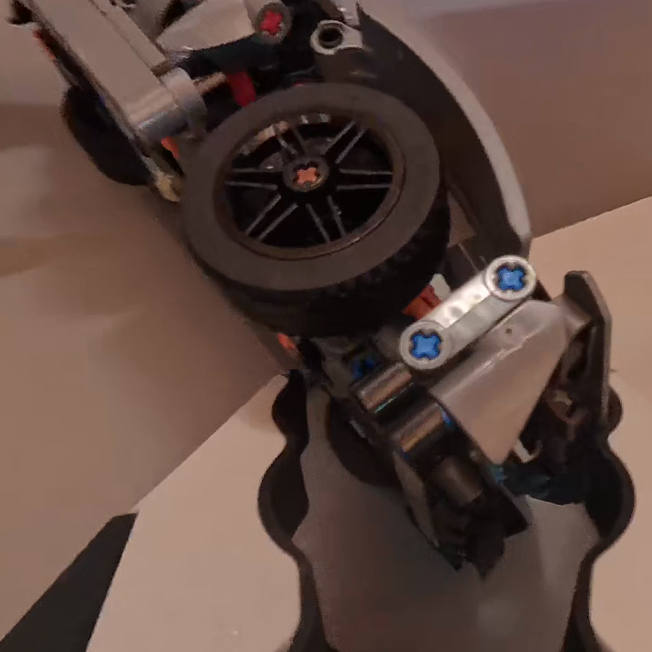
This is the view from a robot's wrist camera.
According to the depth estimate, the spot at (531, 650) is 6.3 in from the camera.
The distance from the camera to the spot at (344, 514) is 7.6 in.
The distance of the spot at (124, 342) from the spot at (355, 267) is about 6.6 in.
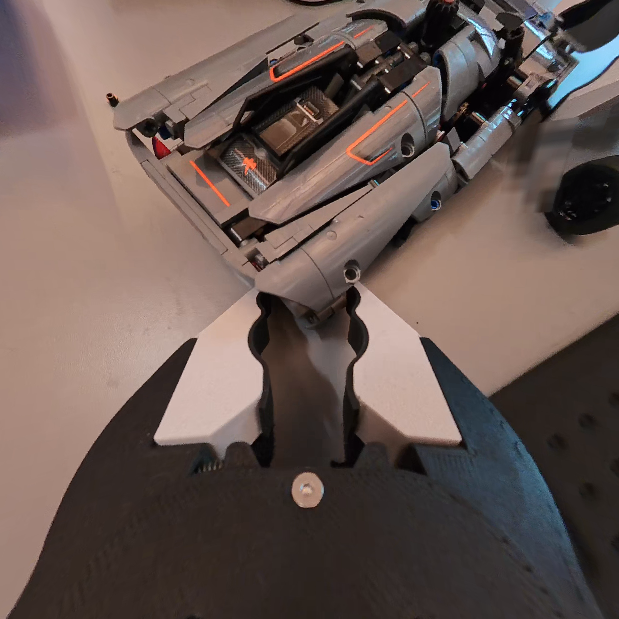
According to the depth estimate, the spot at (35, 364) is 5.3 in from the camera.
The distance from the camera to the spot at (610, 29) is 7.6 in.
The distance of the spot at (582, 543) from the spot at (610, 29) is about 13.3 in.
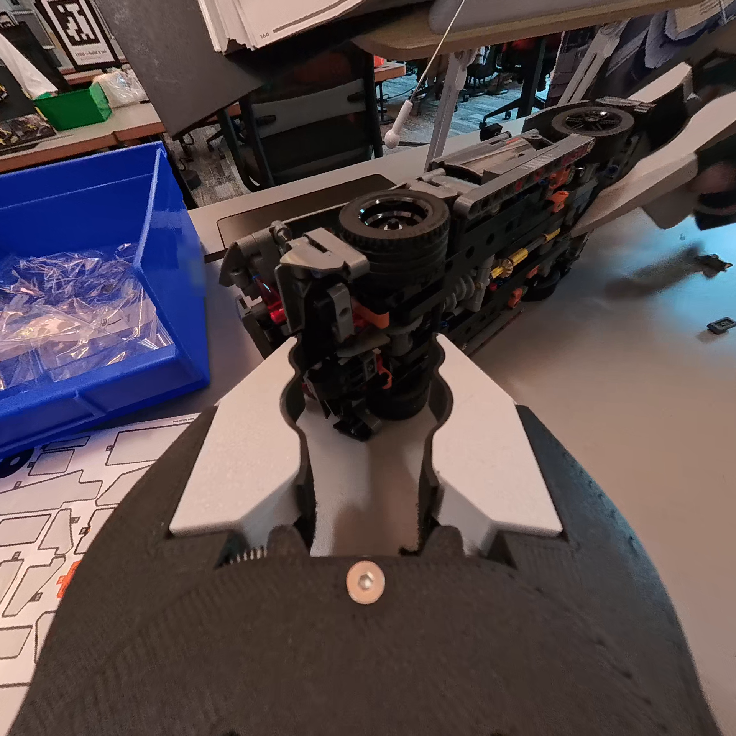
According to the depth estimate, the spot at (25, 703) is 1.6 in from the camera.
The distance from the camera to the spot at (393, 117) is 132.0 in.
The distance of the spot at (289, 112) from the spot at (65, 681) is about 52.1 in.
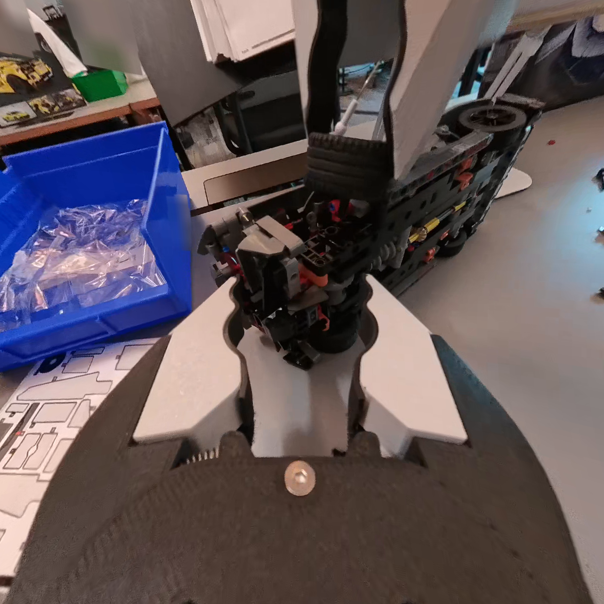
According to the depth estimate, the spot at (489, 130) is 6.8 in from the camera.
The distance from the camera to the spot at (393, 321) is 3.8 in.
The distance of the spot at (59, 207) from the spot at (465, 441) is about 21.0 in.
